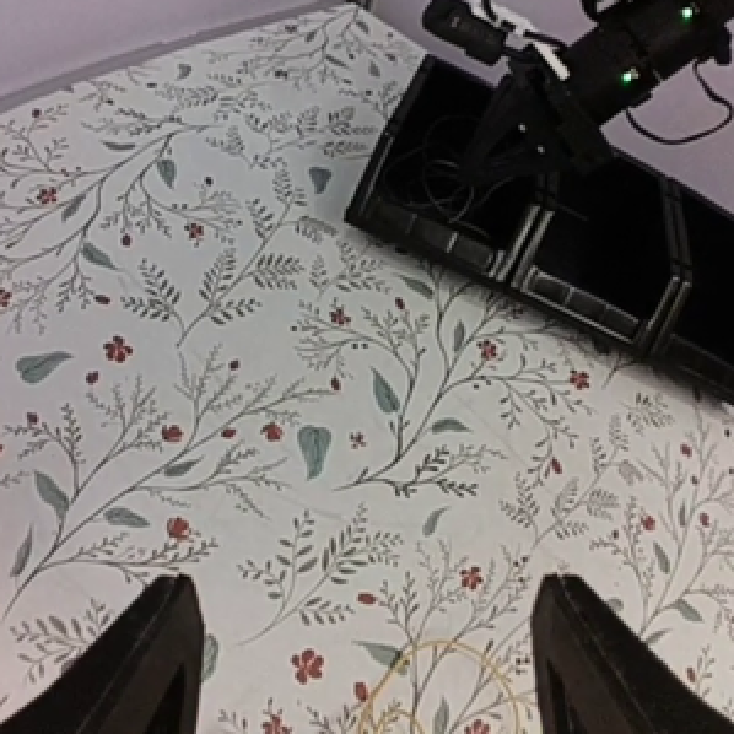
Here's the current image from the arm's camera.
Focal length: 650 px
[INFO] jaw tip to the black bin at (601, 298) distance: 39.4 centimeters
